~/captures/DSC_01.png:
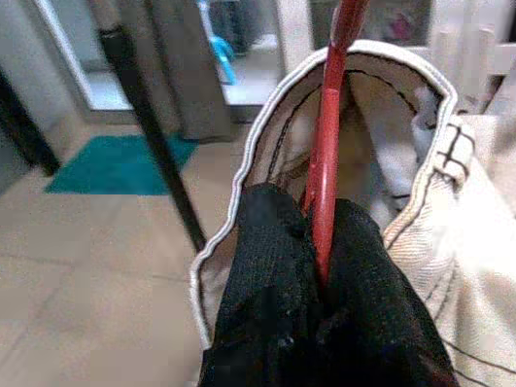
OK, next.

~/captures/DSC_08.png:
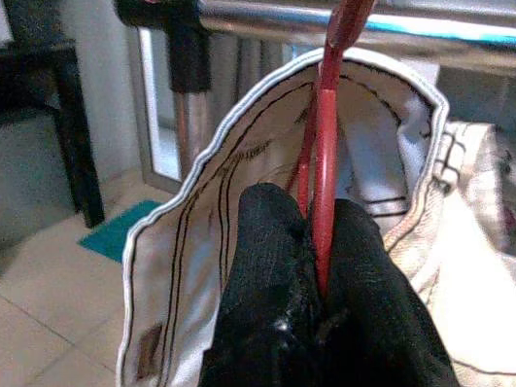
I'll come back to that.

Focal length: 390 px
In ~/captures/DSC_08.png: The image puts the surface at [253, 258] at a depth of 6.6 cm.
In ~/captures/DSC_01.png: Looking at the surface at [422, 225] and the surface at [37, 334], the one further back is the surface at [37, 334].
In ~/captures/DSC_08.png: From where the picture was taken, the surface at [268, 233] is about 7.1 cm away.
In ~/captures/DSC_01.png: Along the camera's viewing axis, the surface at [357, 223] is 7.2 cm out.
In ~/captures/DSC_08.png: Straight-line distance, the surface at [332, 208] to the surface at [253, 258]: 1.8 cm.
